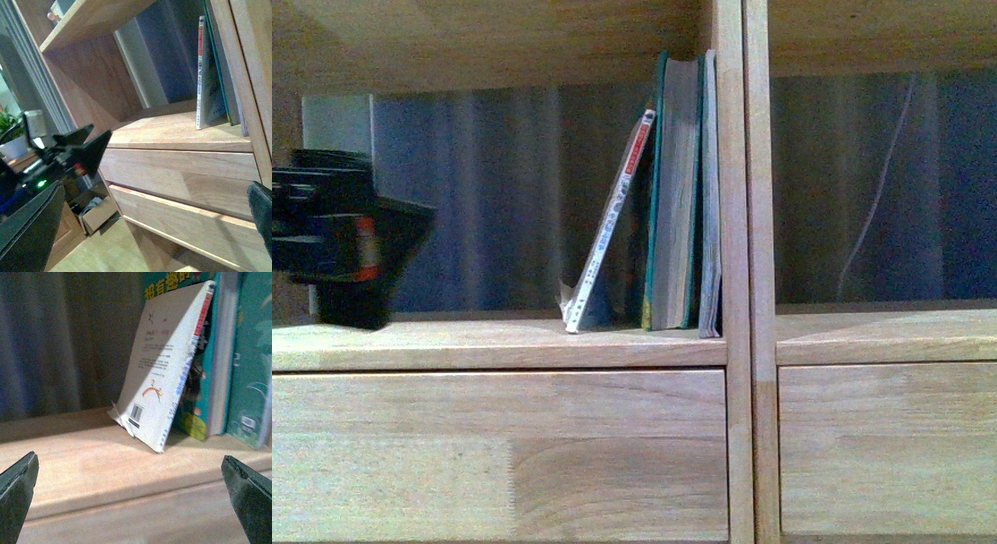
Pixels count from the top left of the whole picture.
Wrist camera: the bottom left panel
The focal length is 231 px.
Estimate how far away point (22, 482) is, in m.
0.09
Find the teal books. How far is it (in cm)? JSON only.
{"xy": [247, 358], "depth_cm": 27.0}
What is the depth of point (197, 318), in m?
0.26
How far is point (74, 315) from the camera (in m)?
0.55
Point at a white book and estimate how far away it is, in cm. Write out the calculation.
Pixel: (164, 370)
Endpoints: (134, 437), (182, 288)
Size in pixels = sqrt((182 - 134)^2 + (437 - 288)^2) = 157 px
Real size ≈ 20.4 cm
Depth = focal length * real size / size in pixels = 231 * 20.4 / 157 = 30.0 cm
